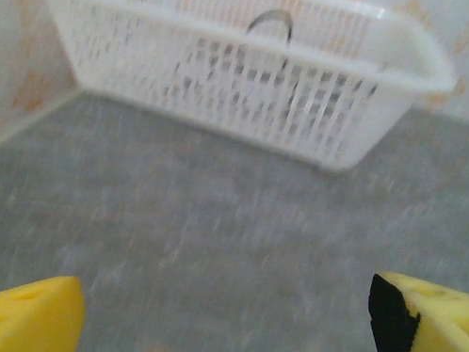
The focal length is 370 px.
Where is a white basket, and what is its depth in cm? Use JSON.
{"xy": [152, 24], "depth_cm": 27.3}
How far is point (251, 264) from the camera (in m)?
0.225
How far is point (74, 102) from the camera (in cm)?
34.5
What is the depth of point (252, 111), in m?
0.304
